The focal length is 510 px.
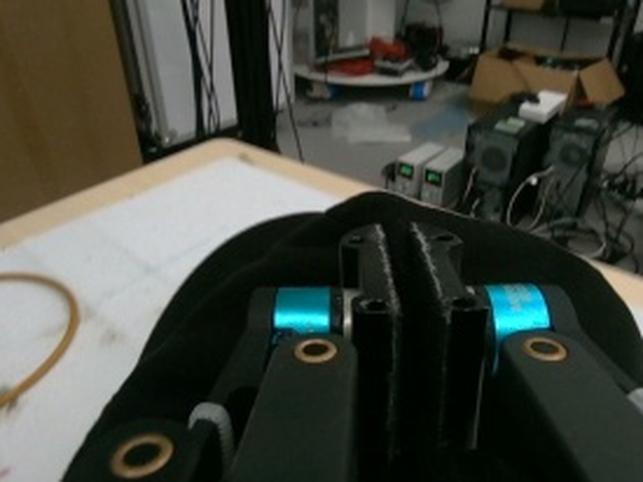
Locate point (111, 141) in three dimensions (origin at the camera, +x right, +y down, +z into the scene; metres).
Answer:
(-0.761, -0.361, 1.875)

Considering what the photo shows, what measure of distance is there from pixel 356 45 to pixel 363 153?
3.354 feet

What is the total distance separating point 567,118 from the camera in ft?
5.255

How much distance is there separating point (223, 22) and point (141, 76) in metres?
0.614

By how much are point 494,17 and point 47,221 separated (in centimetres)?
319.8

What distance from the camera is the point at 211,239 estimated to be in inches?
18.82

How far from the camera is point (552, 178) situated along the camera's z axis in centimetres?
161.8

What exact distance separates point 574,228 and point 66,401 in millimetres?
1678

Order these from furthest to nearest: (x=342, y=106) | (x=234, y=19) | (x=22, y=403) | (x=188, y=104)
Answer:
(x=342, y=106) > (x=188, y=104) > (x=234, y=19) > (x=22, y=403)

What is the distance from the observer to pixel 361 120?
2.583 metres

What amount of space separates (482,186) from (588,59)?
1371mm

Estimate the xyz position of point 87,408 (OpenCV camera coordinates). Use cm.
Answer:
(-14.4, 10.3, 31.9)

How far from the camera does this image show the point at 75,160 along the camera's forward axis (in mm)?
1806

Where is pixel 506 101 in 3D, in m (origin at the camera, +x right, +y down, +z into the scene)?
(0.626, -0.471, 1.689)

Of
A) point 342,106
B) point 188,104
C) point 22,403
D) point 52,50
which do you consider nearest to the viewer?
point 22,403

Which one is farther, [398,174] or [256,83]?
[398,174]

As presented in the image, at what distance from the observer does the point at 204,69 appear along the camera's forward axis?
4.013 ft

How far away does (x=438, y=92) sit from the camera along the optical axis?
117.45 inches

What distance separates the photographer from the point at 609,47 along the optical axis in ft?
8.127

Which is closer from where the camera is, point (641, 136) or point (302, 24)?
point (641, 136)

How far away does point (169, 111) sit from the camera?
1943 mm

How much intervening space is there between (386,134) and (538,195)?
947 millimetres

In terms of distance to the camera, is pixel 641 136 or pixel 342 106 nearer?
pixel 641 136
